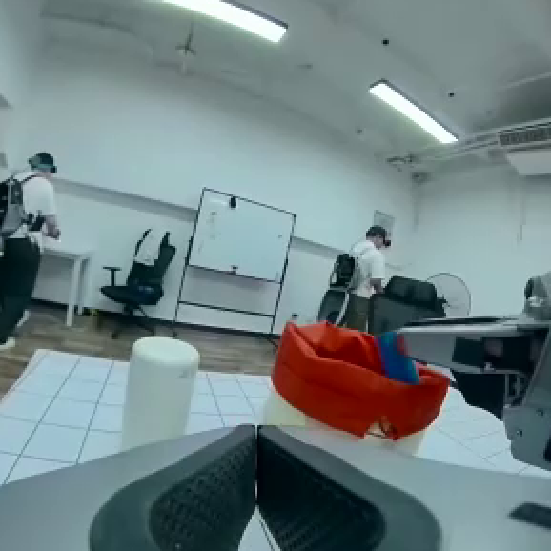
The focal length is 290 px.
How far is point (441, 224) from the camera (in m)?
3.859
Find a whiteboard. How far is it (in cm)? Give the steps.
Pixel: (244, 241)
Endpoints: (197, 226), (288, 247)
Size in the image = sqrt((288 - 197)^2 + (247 - 226)^2) = 93 px
Physical size ≈ 112.3 cm
Distance from the camera = focal length * physical size / size in the image = 290 * 112.3 / 93 = 350.2 cm
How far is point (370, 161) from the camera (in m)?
3.953
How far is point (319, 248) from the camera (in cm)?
385.9
